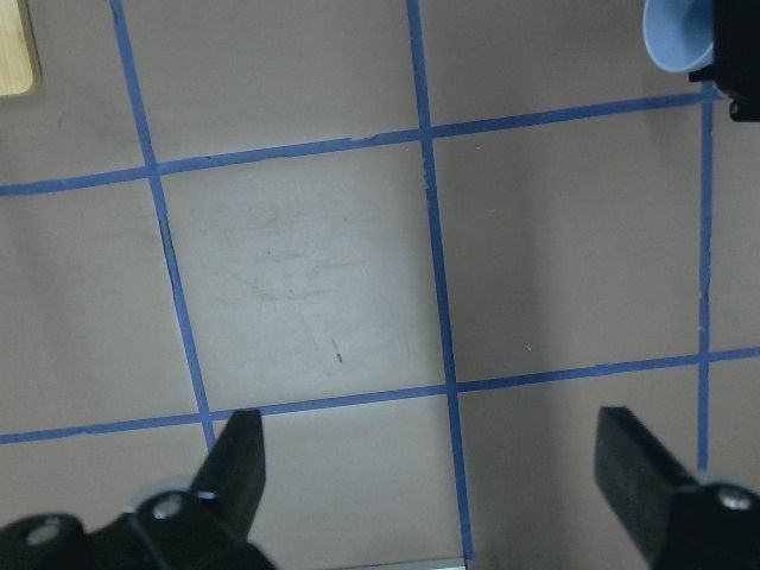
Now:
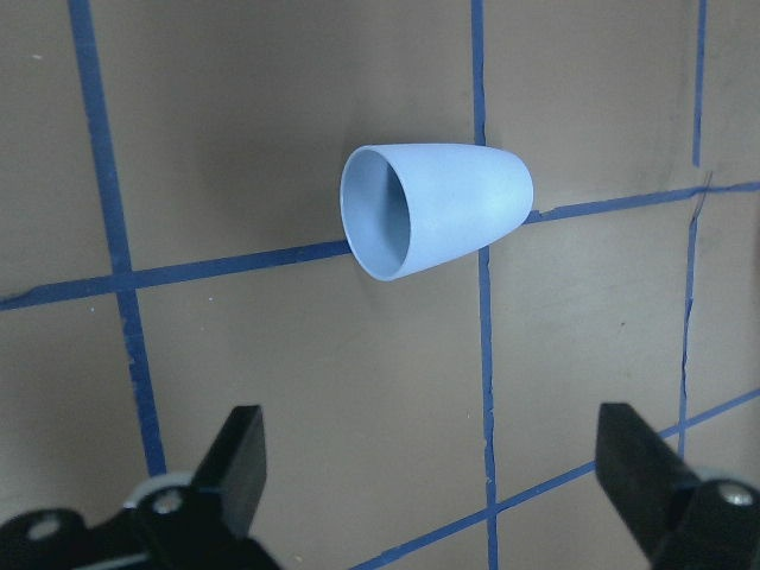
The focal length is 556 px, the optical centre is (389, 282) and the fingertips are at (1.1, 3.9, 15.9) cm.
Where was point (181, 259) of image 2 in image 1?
[464, 119]
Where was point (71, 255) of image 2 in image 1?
[396, 115]
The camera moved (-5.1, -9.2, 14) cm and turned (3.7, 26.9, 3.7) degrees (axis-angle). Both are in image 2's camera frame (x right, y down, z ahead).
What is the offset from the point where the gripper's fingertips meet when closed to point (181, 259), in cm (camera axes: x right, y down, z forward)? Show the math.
Match in image 1: (464, 119)
Lens distortion: small
Corrected for the turn = (464, 119) rotated by (-3.7, -26.9, -3.7) degrees = (186, 154)
Shift in y = 154 - 259 = -105 px
Pixels from centre = 154 - 282 = -128 px
Depth = (focal length · move down - pixels from centre · move ahead) / shift = (556 · (-9.2) - (-128) · 14) / (-105) = (-5115.2 - (-1792)) / (-105) = -3323.2 / (-105) = 31.6 cm
Right of the camera = (x - centre x) · depth / focal length = (181 - 389) · 31.6 / 556 = -11.8 cm
Down from the camera = (y - centre y) · depth / focal length = (259 - 282) · 31.6 / 556 = -1.3 cm
Offset = (right, down, depth) - fingertips = (-11.8, -1.3, 31.6) - (1.1, 3.9, 15.9) = (-12.9, -5.2, 15.7) cm
Would closing now pinch that exact spot? no
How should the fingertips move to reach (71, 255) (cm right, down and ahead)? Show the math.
Match in image 1: (396, 115)
Lens distortion: small
Corrected for the turn = (396, 115) rotated by (-3.7, -26.9, -3.7) degrees = (107, 146)
Shift in y = 146 - 255 = -109 px
Pixels from centre = 146 - 282 = -136 px
Depth = (focal length · move down - pixels from centre · move ahead) / shift = (556 · (-9.2) - (-136) · 14) / (-109) = (-5115.2 - (-1904)) / (-109) = -3211.2 / (-109) = 29.5 cm
Right of the camera = (x - centre x) · depth / focal length = (71 - 389) · 29.5 / 556 = -16.9 cm
Down from the camera = (y - centre y) · depth / focal length = (255 - 282) · 29.5 / 556 = -1.4 cm
Offset = (right, down, depth) - fingertips = (-16.9, -1.4, 29.5) - (1.1, 3.9, 15.9) = (-18.0, -5.3, 13.6) cm
Would closing now pinch that exact spot? no
